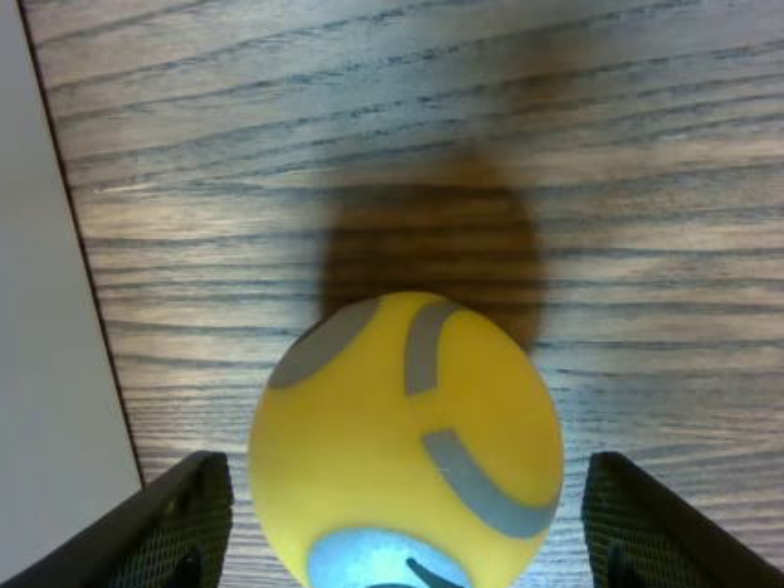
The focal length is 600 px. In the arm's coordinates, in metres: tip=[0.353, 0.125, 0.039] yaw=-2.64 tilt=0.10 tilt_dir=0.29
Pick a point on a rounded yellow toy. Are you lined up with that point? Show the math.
Rounded yellow toy: pixel (408, 460)
Where the gripper would land: (395, 486)
Offset right in the image: about 0.003 m
Offset up in the image: about 0.011 m
Image right, in the arm's axes = (cos(yaw), sin(yaw)) = (cos(-2.64), sin(-2.64)) = (-0.877, -0.481)
Image up, in the arm's axes = (-sin(yaw), cos(yaw)) = (0.481, -0.877)
Move = offset right * image right + offset up * image up = 0.003 * (-0.877, -0.481) + 0.011 * (0.481, -0.877) = (0.003, -0.011) m
Goal = tip + move = (0.353, 0.125) + (0.003, -0.011) = (0.356, 0.114) m
Length of the move = sqrt(0.003^2 + (-0.011)^2) = 0.011 m
Lined up (within 0.02 m)? 0.011 < 0.02, so yes
